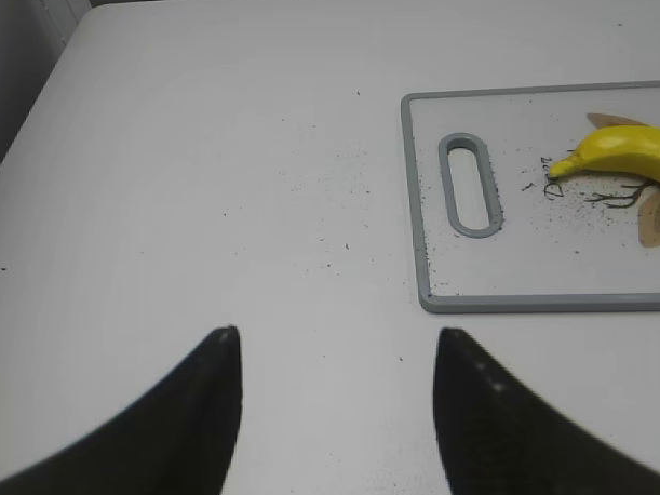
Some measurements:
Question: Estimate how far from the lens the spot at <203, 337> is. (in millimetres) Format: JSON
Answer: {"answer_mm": 370}

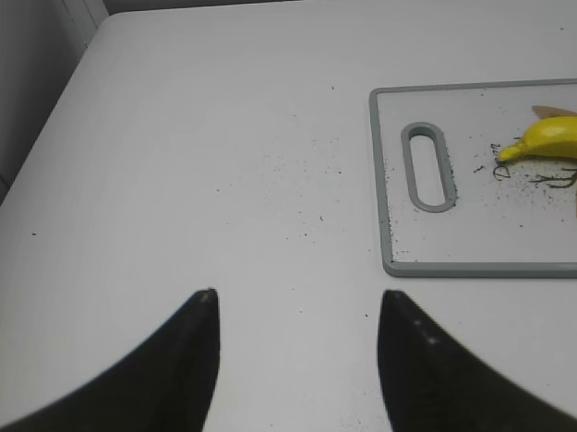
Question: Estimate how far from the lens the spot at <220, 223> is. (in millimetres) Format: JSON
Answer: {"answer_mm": 414}

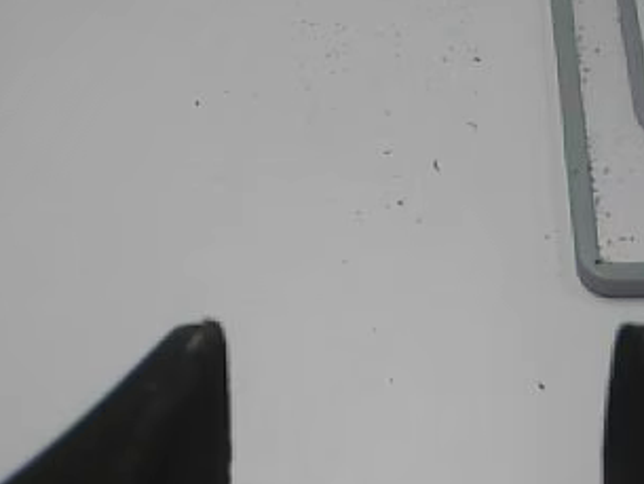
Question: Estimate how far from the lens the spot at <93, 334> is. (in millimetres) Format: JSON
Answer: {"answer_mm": 385}

